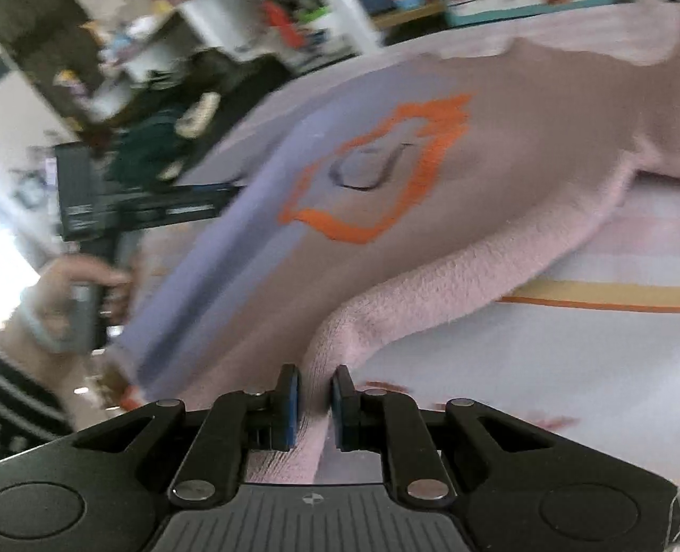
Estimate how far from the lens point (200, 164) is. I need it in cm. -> 62
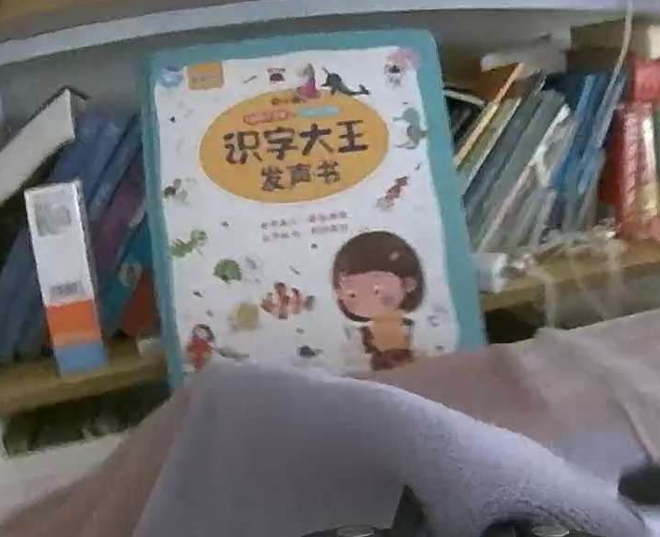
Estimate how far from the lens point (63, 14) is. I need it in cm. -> 49
